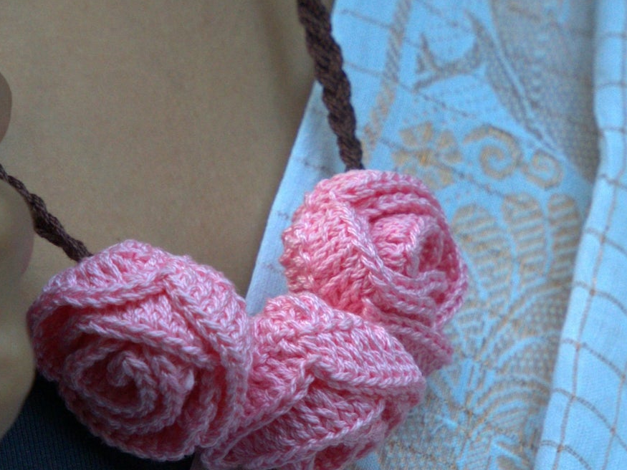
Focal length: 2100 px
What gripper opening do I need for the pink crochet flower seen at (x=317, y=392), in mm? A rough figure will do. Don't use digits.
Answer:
Forty-three millimetres.
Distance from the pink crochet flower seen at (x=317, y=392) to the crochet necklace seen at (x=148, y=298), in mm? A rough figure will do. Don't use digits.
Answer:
Thirty-nine millimetres.
